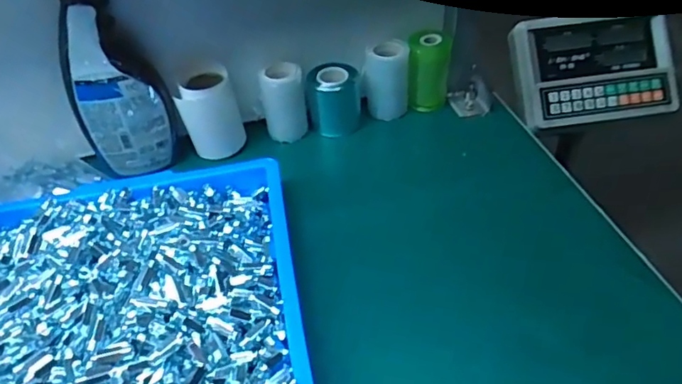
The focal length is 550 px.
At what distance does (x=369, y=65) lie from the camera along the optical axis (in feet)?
2.035

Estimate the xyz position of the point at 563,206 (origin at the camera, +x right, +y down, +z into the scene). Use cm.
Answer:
(21.2, 1.4, 52.4)

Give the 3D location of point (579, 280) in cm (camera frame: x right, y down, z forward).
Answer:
(20.9, 7.7, 48.3)

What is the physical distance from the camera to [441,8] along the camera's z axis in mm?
623

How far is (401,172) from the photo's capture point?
626mm

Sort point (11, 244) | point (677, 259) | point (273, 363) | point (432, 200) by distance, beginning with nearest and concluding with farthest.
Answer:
point (273, 363) < point (11, 244) < point (432, 200) < point (677, 259)

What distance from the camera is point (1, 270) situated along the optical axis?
0.454 m

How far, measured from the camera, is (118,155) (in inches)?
22.72

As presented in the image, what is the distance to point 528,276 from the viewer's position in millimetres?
515

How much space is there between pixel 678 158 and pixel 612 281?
1.361 metres

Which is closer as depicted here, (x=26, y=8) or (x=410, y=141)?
(x=26, y=8)

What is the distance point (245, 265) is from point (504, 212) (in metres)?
0.265

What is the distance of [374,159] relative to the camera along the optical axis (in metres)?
0.641

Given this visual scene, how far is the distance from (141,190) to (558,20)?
66.3 cm

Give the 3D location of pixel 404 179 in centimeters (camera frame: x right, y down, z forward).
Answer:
(7.2, -1.4, 62.2)

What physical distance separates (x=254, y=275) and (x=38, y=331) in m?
0.166

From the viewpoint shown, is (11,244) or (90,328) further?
(11,244)

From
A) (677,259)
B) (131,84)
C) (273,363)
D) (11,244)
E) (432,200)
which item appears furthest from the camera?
(677,259)

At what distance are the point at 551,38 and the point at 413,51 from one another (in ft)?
1.152

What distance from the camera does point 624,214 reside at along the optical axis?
5.484 ft

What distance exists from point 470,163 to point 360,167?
12.7 cm

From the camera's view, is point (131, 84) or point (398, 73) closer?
point (131, 84)

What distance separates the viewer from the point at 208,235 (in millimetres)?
492
